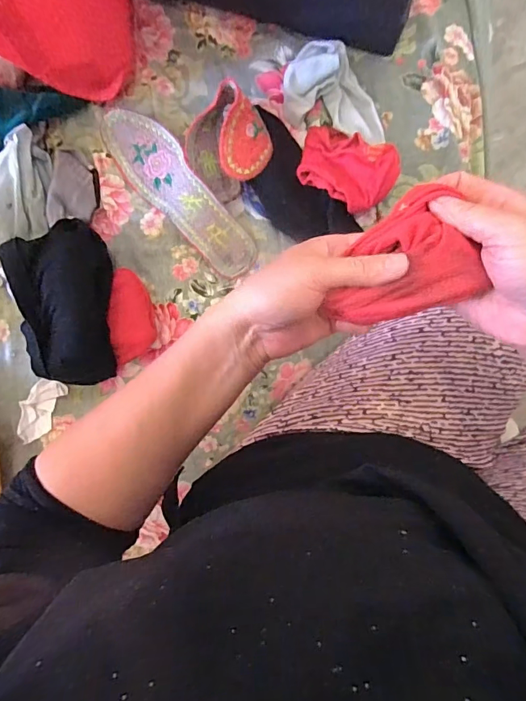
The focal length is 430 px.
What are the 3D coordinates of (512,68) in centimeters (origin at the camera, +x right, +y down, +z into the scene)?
(55.9, -63.2, 96.5)

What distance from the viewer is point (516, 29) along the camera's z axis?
38.71 inches

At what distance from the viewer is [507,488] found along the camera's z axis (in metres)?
0.449

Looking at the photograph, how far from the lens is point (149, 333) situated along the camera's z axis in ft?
1.557

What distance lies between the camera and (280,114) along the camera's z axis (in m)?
0.493

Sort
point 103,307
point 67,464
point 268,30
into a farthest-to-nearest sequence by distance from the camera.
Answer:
point 268,30 > point 103,307 > point 67,464

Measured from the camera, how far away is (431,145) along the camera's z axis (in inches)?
19.02

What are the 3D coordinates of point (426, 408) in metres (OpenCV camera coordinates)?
(0.149, 0.053, 0.392)

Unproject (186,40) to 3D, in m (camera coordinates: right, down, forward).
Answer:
(-0.090, -0.365, 0.506)

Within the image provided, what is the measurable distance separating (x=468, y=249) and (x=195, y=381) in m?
0.194

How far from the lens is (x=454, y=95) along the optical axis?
48.3cm

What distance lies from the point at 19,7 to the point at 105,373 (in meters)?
0.332

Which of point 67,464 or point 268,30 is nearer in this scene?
point 67,464

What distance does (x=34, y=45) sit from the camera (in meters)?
0.405

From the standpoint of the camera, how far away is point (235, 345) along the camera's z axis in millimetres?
295

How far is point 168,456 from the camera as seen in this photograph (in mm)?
300

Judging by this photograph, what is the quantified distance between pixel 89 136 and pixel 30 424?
342 millimetres

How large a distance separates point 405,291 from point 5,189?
43.7 cm

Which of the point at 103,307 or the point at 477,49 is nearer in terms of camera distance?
the point at 103,307

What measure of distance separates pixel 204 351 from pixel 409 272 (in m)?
0.143

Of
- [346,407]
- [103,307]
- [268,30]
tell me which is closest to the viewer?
[346,407]

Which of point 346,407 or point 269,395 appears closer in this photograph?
point 346,407

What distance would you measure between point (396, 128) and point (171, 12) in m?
0.300
